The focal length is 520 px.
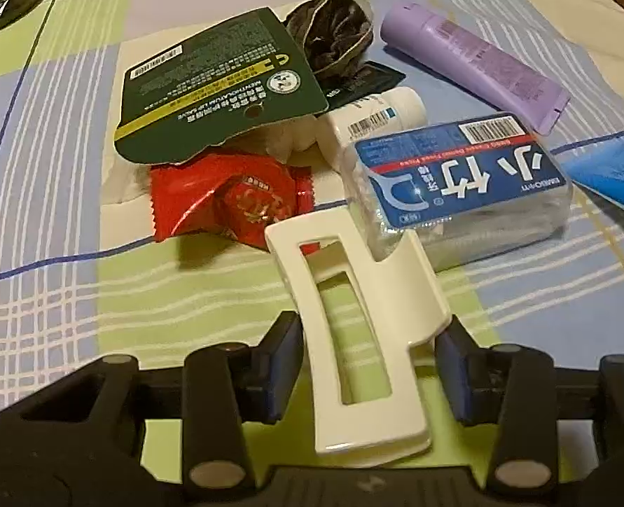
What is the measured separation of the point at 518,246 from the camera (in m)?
0.204

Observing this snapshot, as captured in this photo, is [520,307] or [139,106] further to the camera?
[139,106]

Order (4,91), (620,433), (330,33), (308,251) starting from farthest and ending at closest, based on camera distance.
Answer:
(4,91)
(330,33)
(308,251)
(620,433)

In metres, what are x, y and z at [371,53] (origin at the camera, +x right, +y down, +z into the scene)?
(0.033, -0.116, 0.286)

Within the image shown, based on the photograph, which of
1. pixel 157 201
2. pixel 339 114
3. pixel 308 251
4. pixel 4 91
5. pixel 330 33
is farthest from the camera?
pixel 4 91

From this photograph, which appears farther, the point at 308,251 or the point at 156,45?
the point at 156,45

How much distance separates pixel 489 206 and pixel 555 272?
4.4cm

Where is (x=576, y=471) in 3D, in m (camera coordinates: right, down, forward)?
(0.083, 0.074, 0.144)

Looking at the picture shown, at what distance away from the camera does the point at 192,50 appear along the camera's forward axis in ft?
0.828

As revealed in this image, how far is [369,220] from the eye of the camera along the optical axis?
0.189 metres

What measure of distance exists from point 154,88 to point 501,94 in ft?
0.574

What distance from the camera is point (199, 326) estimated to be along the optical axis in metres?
0.193

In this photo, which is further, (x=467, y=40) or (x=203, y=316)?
(x=467, y=40)

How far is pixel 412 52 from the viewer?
0.884ft

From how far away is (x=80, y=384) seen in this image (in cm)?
9.0

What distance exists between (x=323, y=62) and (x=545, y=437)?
8.39 inches

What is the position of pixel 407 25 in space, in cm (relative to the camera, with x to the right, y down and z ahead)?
(5.1, -12.5, 26.4)

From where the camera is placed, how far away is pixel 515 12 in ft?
1.021

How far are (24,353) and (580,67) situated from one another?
33.1 cm

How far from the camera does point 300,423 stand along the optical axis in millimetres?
165

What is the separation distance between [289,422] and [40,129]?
0.216 m

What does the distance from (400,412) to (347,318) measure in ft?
0.134

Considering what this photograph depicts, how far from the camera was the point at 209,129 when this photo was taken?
0.203m
